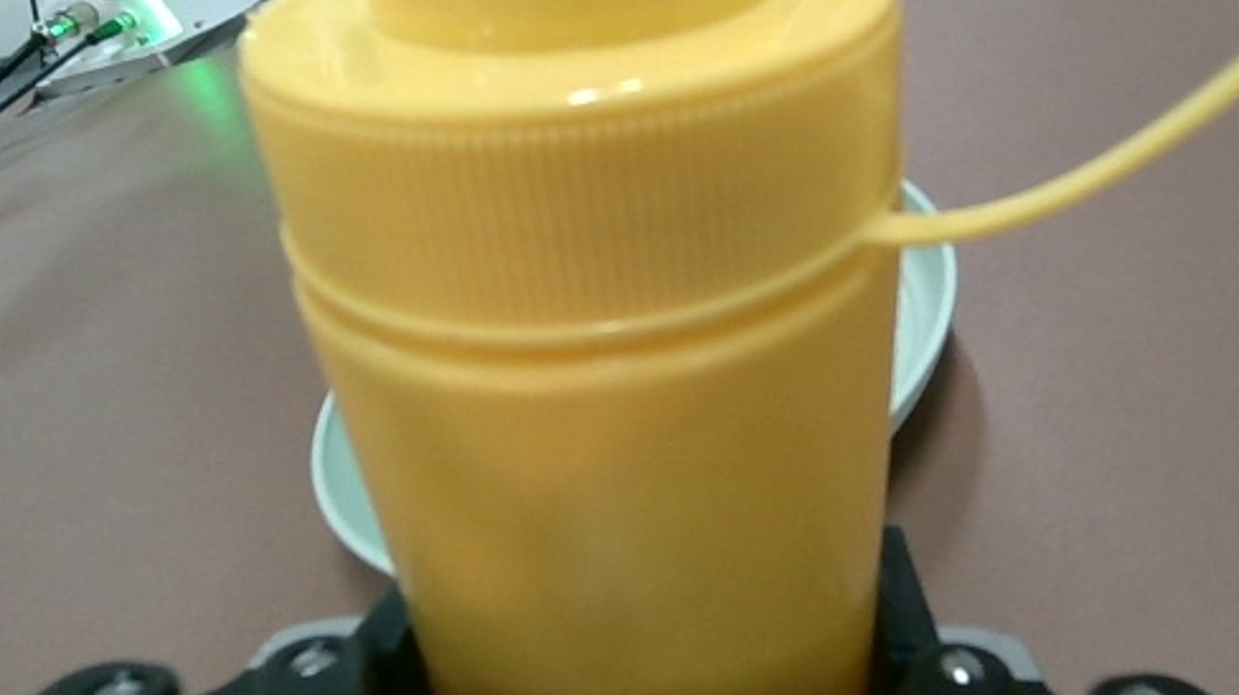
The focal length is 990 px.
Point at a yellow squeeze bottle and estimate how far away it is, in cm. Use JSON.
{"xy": [577, 133], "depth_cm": 7.8}
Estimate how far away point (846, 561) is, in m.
0.113
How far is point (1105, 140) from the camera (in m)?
0.355
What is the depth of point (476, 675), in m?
0.112
